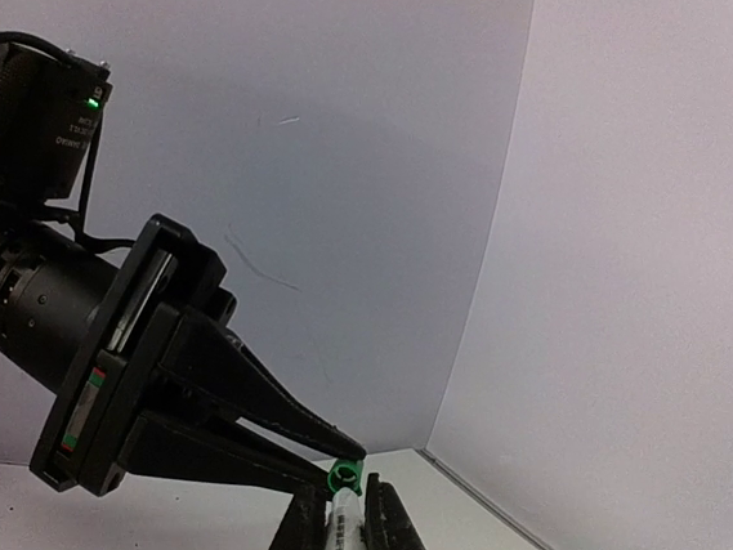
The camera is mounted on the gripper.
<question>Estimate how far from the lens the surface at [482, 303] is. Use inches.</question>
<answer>Around 27.9 inches</answer>
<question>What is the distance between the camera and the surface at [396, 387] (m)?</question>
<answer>Around 0.686 metres</answer>
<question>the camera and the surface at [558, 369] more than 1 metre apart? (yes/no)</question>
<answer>No</answer>
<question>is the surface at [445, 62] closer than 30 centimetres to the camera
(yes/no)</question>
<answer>No</answer>
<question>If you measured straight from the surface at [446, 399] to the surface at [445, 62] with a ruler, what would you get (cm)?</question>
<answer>Around 54.9 centimetres</answer>
